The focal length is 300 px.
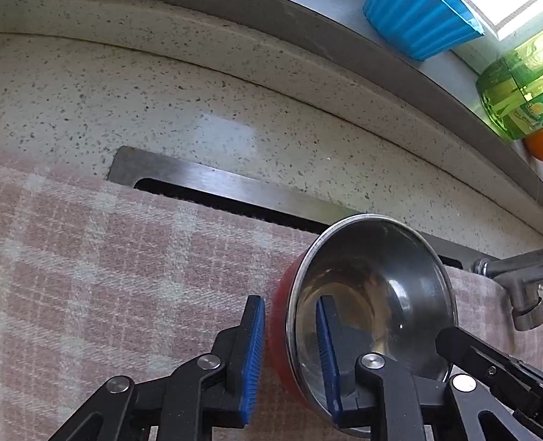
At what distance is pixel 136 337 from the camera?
13.3 cm

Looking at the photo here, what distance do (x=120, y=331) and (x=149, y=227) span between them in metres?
0.058

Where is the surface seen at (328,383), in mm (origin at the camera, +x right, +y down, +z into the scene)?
(15, 46, 74)

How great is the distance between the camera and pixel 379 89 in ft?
0.797

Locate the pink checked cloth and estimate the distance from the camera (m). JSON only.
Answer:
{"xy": [51, 273], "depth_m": 0.125}

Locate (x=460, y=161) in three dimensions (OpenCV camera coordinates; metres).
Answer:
(0.224, -0.072, 0.304)

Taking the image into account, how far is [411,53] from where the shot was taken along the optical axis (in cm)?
21.7

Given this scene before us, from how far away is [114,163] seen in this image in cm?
18.2

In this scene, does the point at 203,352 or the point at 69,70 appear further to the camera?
the point at 69,70

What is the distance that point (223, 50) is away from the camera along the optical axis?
21.6cm

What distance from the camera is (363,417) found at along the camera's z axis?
0.063 m

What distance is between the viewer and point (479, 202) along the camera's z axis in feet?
1.153

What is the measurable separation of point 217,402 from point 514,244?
51.0cm

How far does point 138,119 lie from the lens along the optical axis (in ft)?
0.656

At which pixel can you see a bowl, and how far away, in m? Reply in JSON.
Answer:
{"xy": [375, 288], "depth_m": 0.171}

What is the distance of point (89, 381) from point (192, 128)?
0.600 feet

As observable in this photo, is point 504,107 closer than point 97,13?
No

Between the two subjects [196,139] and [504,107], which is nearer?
[196,139]

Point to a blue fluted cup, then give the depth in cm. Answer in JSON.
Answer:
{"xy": [419, 9], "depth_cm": 16.8}

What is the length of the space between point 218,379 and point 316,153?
21.3cm
